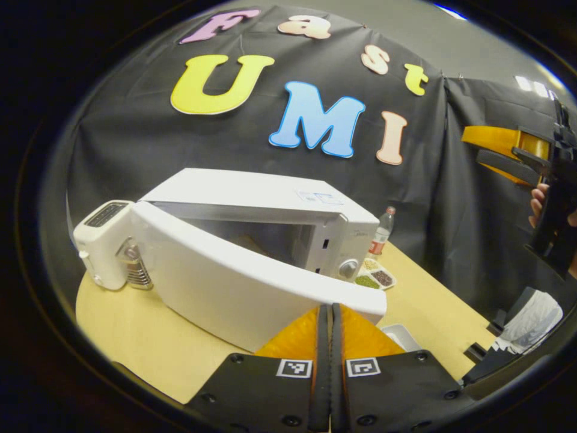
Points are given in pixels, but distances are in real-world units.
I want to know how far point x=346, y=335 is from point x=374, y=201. 0.882 m
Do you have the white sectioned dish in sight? yes
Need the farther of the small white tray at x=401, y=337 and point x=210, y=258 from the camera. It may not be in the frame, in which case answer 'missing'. the small white tray at x=401, y=337
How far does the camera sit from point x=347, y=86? 0.624 m
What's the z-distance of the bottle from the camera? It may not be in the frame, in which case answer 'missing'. 0.608 m
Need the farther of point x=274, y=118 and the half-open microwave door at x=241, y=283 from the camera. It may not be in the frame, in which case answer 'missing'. point x=274, y=118
